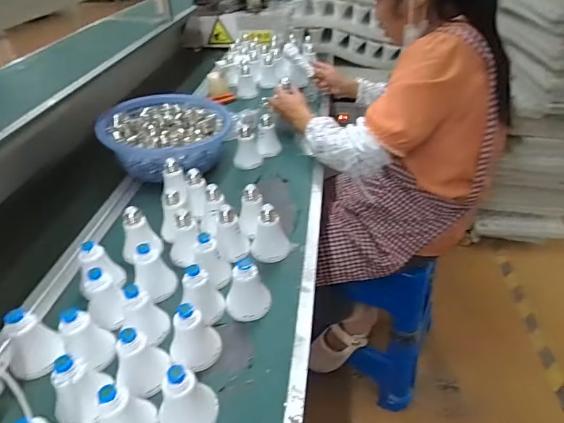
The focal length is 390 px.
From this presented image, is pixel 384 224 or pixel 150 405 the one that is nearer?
pixel 150 405

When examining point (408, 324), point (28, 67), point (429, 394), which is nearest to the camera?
point (408, 324)

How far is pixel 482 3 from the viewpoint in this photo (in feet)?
2.440

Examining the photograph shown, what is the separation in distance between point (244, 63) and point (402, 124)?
29.05 inches

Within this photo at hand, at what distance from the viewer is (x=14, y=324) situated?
469mm

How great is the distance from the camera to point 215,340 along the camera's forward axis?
1.694 feet

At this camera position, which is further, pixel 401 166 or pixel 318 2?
pixel 318 2

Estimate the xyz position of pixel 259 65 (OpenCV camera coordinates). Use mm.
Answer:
(-74, -484, 1300)

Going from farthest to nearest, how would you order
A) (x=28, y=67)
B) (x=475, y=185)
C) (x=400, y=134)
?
(x=28, y=67), (x=475, y=185), (x=400, y=134)

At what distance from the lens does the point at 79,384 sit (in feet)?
1.423

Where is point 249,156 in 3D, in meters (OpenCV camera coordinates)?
(-0.075, -0.126, 0.909)

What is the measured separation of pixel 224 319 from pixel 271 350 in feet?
0.281

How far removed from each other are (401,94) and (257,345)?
1.691 feet

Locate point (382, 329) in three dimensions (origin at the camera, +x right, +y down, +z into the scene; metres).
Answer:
(0.276, 0.325, 1.081)

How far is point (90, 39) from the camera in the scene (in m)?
2.190

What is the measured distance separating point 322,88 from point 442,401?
1015 mm

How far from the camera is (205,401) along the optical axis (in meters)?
0.439

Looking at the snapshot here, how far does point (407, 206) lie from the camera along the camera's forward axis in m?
0.883

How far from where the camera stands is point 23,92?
1899mm

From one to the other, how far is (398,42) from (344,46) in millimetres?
856

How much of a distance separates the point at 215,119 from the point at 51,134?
45.4 cm

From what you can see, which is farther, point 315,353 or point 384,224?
point 315,353

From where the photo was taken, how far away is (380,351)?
43.38 inches
